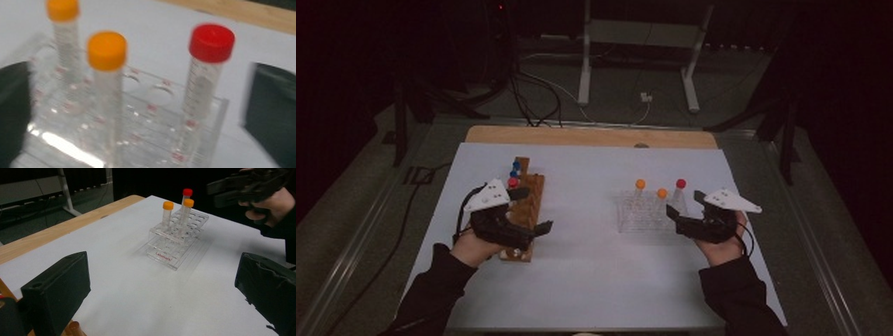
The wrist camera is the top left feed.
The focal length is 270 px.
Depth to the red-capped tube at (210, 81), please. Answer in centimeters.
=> Roughly 14.8 centimeters
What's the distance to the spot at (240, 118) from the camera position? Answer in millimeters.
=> Roughly 261 millimeters
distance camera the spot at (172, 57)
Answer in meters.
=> Roughly 0.313 meters
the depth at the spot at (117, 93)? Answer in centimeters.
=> Roughly 15.4 centimeters
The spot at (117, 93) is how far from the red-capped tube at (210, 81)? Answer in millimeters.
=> Roughly 50 millimeters
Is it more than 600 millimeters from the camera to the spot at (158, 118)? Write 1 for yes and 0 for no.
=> 0
